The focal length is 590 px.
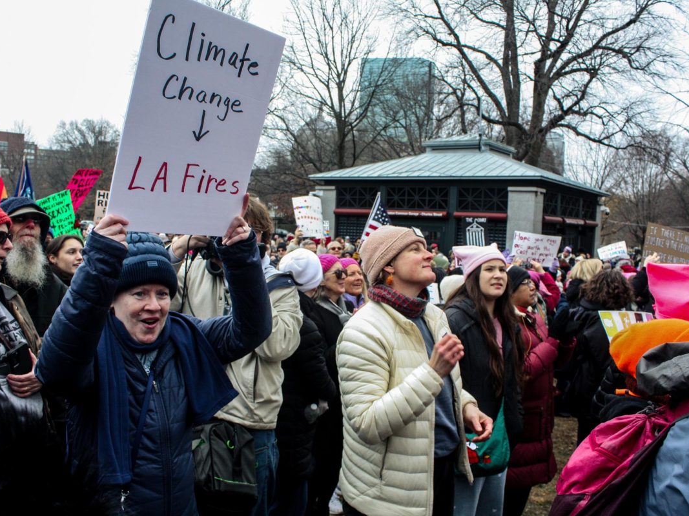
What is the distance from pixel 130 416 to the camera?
2101mm

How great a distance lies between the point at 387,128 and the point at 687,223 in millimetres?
17853

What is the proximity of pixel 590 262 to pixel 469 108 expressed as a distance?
26690mm

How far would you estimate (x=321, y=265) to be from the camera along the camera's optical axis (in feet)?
14.0

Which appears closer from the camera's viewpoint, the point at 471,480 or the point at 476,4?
the point at 471,480

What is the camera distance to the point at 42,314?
12.6 ft

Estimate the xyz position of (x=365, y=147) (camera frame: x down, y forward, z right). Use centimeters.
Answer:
(-672, 3574, 125)

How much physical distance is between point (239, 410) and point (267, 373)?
251 mm

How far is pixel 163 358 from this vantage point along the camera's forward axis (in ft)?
7.36

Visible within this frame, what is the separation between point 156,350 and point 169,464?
423 millimetres

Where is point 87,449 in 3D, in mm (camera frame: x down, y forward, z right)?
(659, 2013, -884)

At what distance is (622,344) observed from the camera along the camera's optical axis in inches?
92.7

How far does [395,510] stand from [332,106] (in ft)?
106

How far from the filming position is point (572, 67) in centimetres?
2779

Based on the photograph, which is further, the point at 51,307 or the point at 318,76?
the point at 318,76

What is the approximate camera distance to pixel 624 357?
234 centimetres

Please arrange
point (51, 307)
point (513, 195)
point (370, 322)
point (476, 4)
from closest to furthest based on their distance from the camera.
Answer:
point (370, 322) → point (51, 307) → point (513, 195) → point (476, 4)

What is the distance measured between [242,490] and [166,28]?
1.98 meters

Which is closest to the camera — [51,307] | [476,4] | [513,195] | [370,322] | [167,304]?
[167,304]

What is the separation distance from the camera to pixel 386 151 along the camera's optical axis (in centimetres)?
4170

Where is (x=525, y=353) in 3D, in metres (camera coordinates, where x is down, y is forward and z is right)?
(0.62, 3.81, 1.17)

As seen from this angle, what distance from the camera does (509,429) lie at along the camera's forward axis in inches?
134

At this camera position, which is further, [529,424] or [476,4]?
[476,4]
